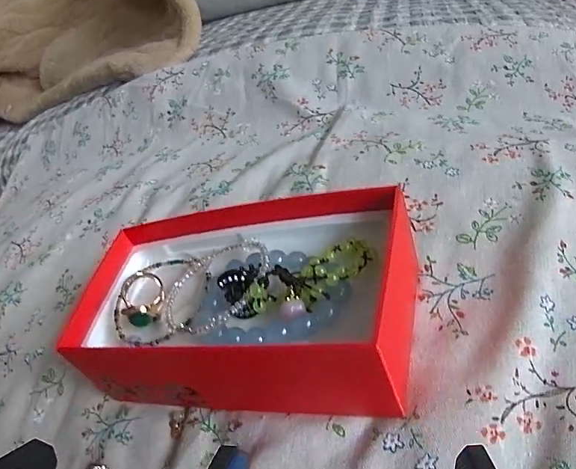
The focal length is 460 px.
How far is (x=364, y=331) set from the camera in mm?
176

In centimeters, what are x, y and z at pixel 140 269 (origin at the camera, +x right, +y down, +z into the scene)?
(-9.4, 1.9, 28.2)

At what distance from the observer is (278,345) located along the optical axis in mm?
166

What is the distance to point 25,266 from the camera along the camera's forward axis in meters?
0.409

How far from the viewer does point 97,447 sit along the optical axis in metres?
0.234

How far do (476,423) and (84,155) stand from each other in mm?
619

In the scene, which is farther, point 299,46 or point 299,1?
point 299,1

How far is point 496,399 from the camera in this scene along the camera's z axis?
0.173 metres

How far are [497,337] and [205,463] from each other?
15.7 cm

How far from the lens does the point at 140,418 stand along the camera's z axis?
240 millimetres

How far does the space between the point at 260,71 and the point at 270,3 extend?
1.149 ft

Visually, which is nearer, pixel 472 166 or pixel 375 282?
pixel 375 282

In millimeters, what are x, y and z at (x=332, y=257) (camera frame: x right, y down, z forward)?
(20, 10, 206)

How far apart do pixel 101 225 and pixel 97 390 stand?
0.600ft

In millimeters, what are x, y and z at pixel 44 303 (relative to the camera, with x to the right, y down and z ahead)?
(-213, 48, 357)

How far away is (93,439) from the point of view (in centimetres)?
23.9

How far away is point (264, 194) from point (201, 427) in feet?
0.612

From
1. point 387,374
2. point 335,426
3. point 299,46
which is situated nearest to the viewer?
point 387,374

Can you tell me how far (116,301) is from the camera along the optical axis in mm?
262

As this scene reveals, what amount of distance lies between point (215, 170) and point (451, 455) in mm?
324

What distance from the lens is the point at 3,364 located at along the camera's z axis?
31.2cm

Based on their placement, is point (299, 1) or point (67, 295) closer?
point (67, 295)

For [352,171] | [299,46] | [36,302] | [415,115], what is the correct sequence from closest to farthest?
[352,171] < [36,302] < [415,115] < [299,46]
